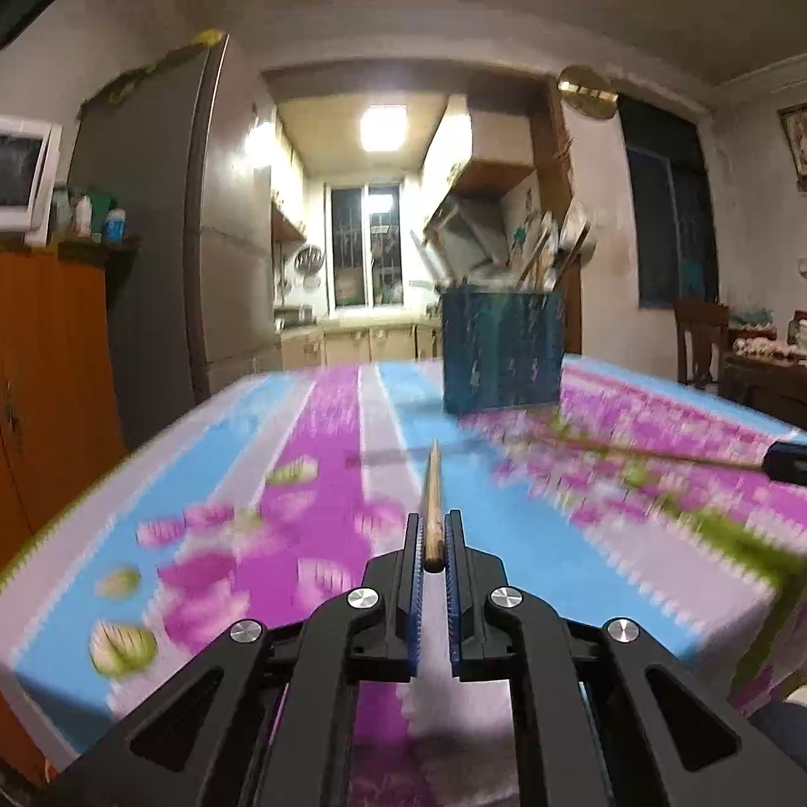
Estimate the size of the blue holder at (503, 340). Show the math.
Real span ~ 12.6 cm
Edges: (501, 292), (505, 407)
Span in the image = sqrt((505 - 501)**2 + (407 - 292)**2) = 115 px
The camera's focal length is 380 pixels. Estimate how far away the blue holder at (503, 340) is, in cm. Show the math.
Distance from the camera = focal length * real span / span in the image = 380 * 12.6 / 115 = 41.6 cm
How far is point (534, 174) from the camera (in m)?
1.75
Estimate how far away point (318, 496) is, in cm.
24.8
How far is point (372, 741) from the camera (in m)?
0.09
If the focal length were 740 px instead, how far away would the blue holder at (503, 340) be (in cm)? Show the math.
Distance from the camera = focal length * real span / span in the image = 740 * 12.6 / 115 = 81.1 cm
